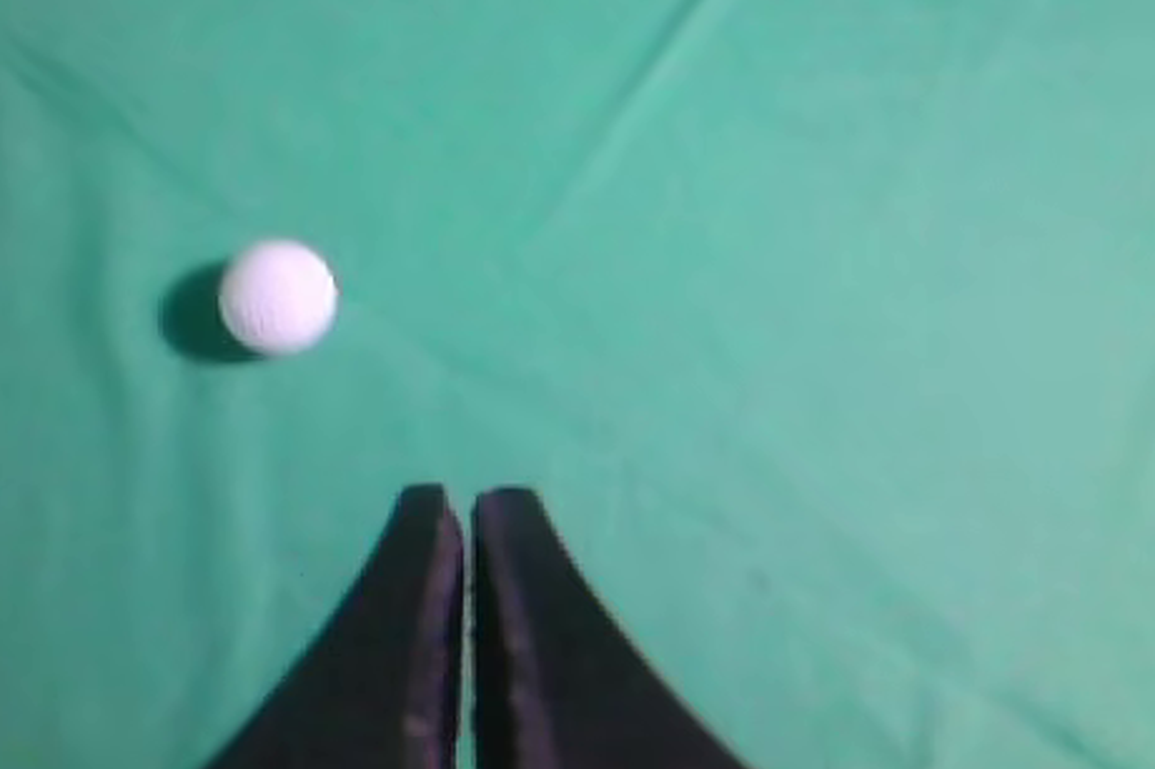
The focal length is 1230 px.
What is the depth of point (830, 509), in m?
0.443
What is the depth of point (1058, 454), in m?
0.452
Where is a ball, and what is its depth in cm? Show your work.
Position in the image: (276, 291)
Edges: (219, 298), (336, 298)
Size in the image = 336 - 219 = 117 px
True size ~ 4.1 cm
Distance = focal length * true size / size in the image = 1230 * 4.1 / 117 = 43.1 cm
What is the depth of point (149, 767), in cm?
40.6
